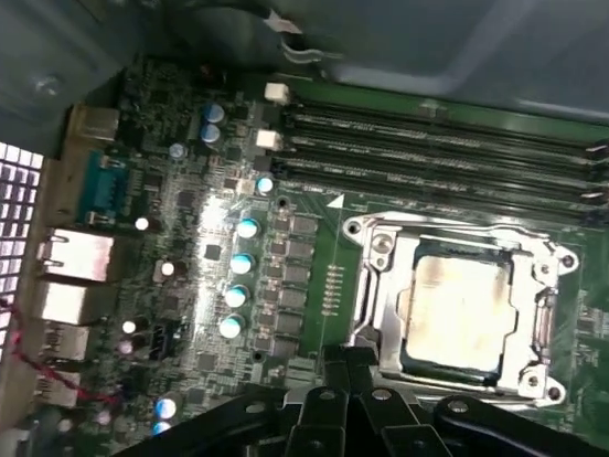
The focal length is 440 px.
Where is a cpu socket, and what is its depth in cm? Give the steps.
Pixel: (457, 297)
Edge pixels: (356, 299), (551, 321)
Span in the image = √((551 - 356)² + (321 - 299)²) = 196 px
Real span ≈ 8.4 cm
Depth = focal length × real span / span in the image = 440 × 8.4 / 196 = 18.9 cm
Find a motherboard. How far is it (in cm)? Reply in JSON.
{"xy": [253, 222], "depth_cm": 18.7}
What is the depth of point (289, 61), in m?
0.190
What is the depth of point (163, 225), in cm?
19.5
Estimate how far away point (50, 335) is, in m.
0.173
